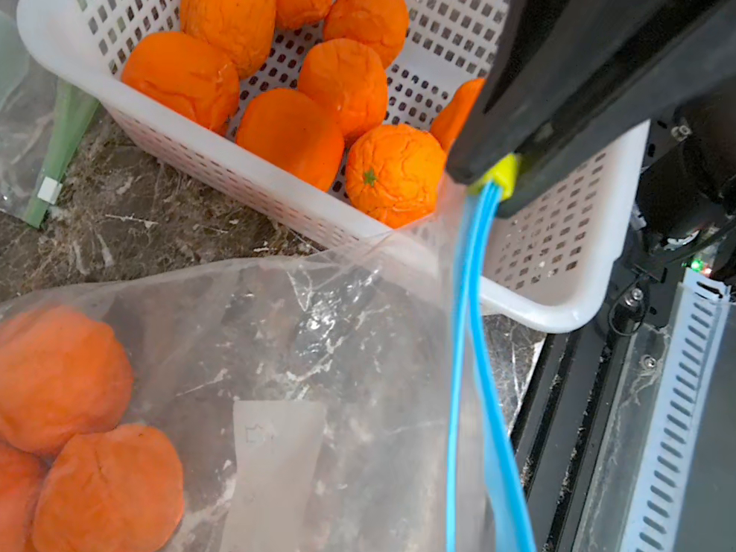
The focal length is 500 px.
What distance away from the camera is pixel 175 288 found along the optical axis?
0.319 meters

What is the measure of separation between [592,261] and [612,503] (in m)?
0.172

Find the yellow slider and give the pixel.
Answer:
(501, 175)

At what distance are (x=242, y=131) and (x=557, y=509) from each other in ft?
1.051

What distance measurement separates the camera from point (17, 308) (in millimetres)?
286

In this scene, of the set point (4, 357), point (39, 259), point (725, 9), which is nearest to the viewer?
point (725, 9)

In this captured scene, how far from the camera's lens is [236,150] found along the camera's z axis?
0.258 metres

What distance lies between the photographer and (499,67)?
0.139 metres

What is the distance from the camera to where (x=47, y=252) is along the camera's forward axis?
1.036 feet

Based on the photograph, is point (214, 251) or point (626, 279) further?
point (626, 279)

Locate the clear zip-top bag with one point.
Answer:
[322,366]

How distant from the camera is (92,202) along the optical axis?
336 millimetres

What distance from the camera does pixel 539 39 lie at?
5.63 inches

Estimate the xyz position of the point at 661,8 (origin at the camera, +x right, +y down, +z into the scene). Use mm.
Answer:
(65, -55, 120)

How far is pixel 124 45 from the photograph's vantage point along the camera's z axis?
32.4 centimetres

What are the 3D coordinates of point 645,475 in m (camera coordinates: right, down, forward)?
(0.197, 0.135, 0.365)

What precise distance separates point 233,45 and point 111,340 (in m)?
0.203

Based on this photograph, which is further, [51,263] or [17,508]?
[51,263]

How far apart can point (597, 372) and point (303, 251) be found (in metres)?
0.242
